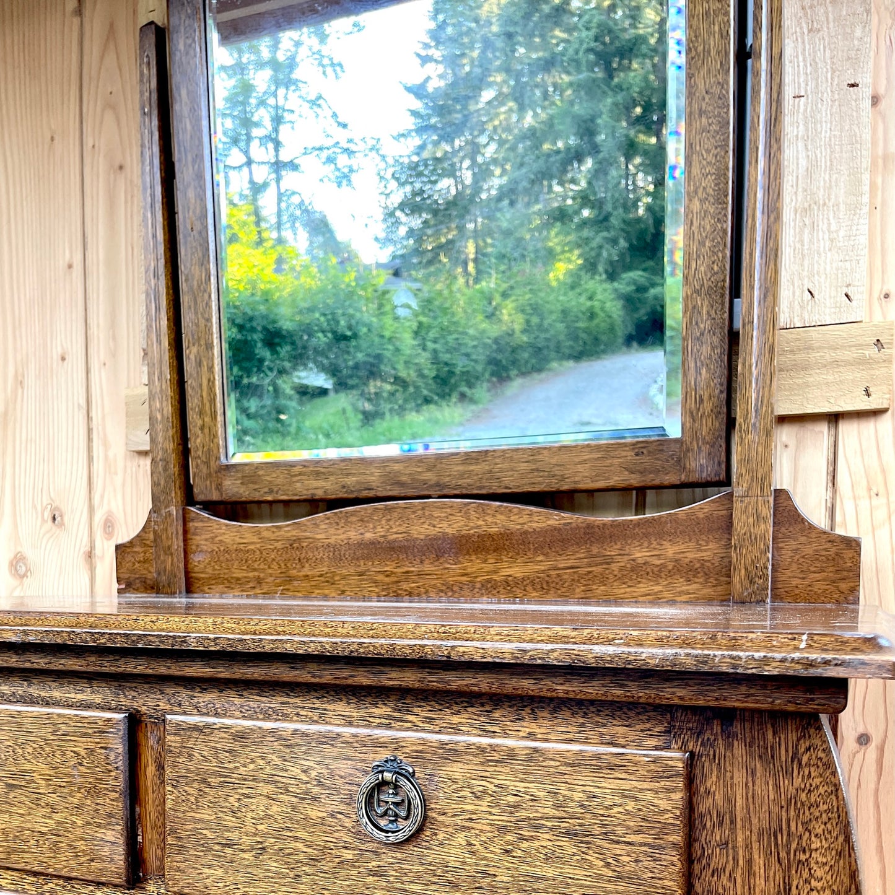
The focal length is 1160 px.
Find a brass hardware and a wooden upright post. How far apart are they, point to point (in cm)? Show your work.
Brass hardware: at (391, 802), depth ≈ 81.9 cm
Wooden upright post: at (162, 314), depth ≈ 112.6 cm
Difference across the image ≈ 44.7 cm
Depth difference = 112.6 - 81.9 = 30.7 cm
Distance = √(difference across the image² + depth difference²) = √(44.7² + 30.7²) = 54.2 cm
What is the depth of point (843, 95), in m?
0.995
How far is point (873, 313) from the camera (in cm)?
100.2
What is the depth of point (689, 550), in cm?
98.4
